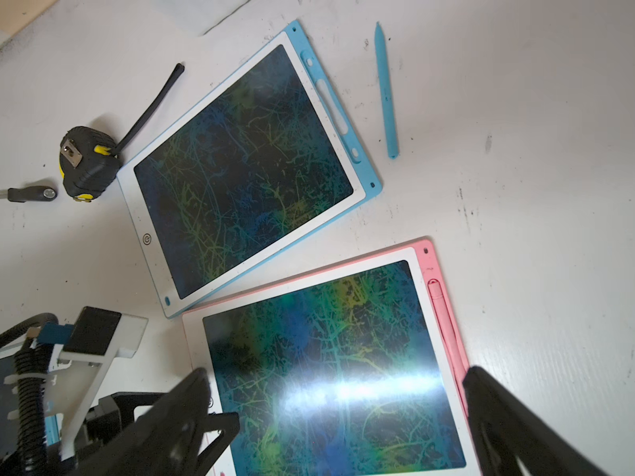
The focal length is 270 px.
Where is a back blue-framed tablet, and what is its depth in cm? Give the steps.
Pixel: (257, 167)
Edge pixels: (194, 106), (281, 251)
Span in the image = sqrt((281 - 194)^2 + (251 - 106)^2) = 169 px
True span ≈ 18.7 cm
Distance from the camera = focal length * true span / span in the image = 270 * 18.7 / 169 = 29.9 cm
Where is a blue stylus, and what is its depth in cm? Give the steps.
Pixel: (392, 144)
Edge pixels: (377, 22), (394, 158)
Span in the image = sqrt((394 - 377)^2 + (158 - 22)^2) = 137 px
True span ≈ 12.0 cm
Distance from the camera = focal length * true span / span in the image = 270 * 12.0 / 137 = 23.6 cm
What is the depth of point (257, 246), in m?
0.276
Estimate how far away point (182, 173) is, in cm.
30.5
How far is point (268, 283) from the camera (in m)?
0.273
